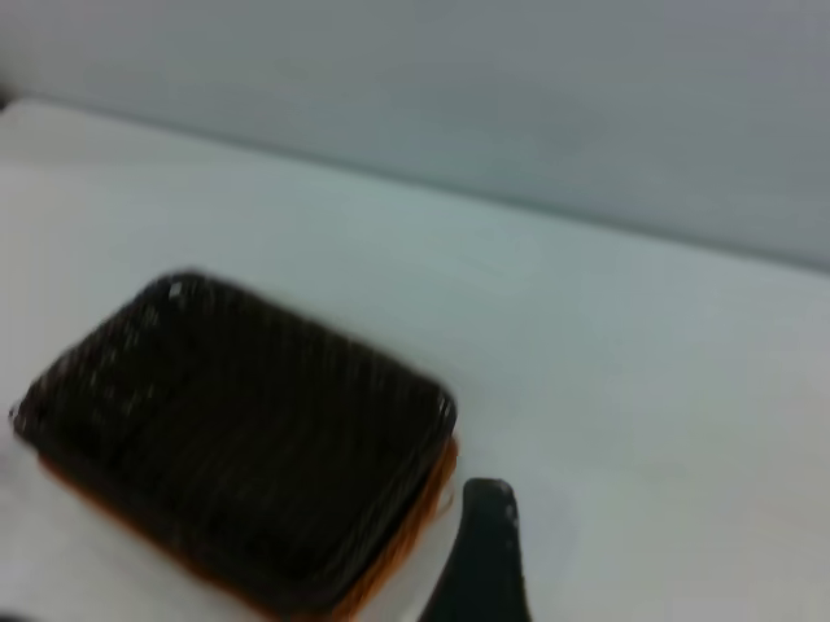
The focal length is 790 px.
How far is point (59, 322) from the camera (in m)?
0.82
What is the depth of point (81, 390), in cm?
63.7
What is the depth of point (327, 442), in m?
0.68
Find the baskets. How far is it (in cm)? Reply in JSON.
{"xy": [235, 442], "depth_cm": 69.1}
